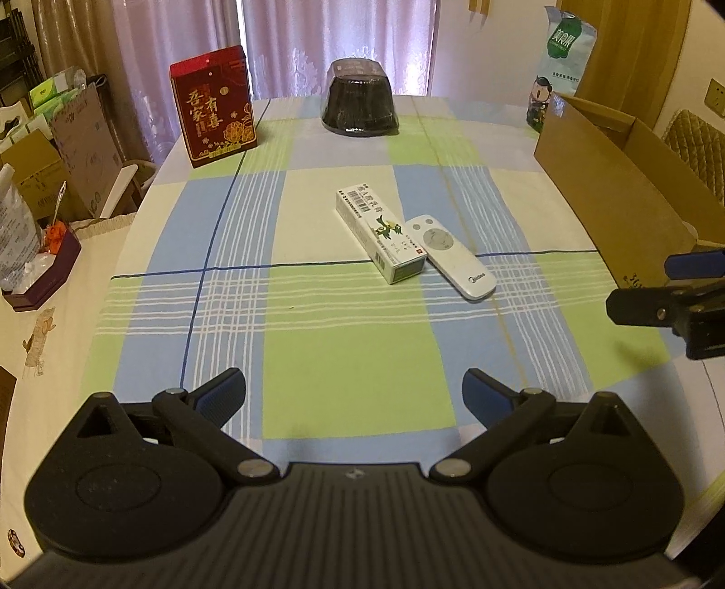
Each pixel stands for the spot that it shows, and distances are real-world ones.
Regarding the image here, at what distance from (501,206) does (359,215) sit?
196 mm

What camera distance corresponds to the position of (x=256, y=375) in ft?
0.850

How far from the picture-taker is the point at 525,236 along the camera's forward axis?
1.204ft

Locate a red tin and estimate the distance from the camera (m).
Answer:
(213, 107), 0.386 m

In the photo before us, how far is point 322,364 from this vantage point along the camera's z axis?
0.267m

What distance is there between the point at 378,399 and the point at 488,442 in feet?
0.618

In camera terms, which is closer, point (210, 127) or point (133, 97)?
point (210, 127)

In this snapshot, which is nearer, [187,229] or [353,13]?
[187,229]

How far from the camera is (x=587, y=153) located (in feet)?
1.135

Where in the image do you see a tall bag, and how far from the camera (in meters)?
(560, 64), 0.426 meters

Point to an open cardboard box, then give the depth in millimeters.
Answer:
(607,181), 316 millimeters

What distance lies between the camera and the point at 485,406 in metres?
0.113

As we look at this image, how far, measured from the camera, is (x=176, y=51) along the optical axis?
1.021 m

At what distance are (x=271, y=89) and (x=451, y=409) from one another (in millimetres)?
1492

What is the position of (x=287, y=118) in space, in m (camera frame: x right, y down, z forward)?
(-0.119, -0.300, 0.534)

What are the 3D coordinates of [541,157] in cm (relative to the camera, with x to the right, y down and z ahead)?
(30.7, -21.6, 46.4)

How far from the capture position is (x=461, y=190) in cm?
41.4

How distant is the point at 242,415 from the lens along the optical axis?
23.7 centimetres

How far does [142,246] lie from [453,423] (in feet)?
1.245

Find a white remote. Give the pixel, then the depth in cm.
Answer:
[449,257], 32.4 cm

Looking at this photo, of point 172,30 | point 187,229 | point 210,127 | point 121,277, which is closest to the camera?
point 121,277
